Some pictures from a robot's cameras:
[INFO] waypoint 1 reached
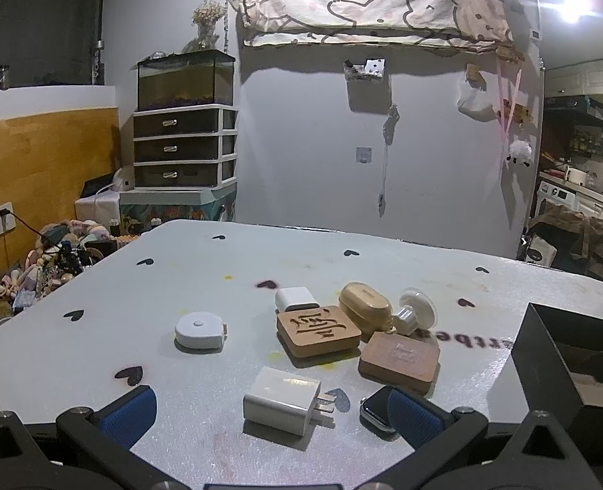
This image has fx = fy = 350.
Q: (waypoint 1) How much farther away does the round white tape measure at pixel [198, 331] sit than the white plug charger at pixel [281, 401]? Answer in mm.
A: 99
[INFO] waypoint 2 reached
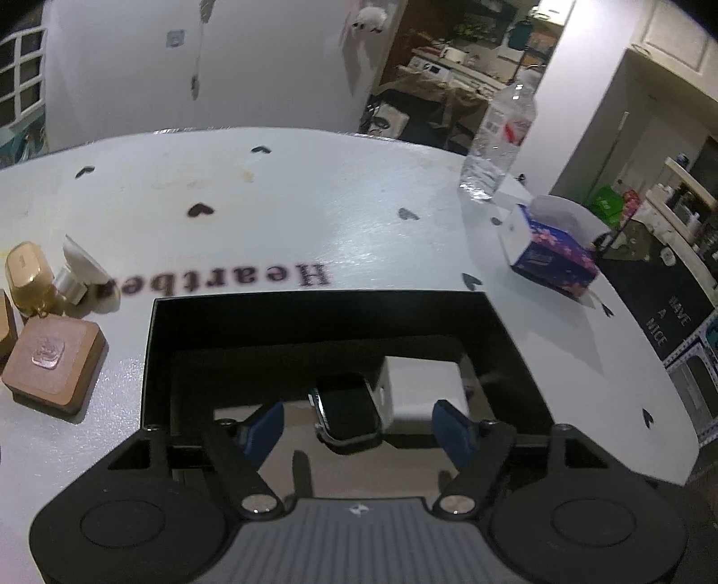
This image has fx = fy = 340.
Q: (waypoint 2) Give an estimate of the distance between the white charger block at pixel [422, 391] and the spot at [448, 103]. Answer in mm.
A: 1118
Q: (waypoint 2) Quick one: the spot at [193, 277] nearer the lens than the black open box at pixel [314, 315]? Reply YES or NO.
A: NO
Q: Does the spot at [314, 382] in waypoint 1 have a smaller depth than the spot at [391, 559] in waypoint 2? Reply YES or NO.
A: NO
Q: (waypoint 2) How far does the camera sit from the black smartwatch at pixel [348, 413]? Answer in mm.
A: 190
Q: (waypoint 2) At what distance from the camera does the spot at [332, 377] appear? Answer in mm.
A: 203
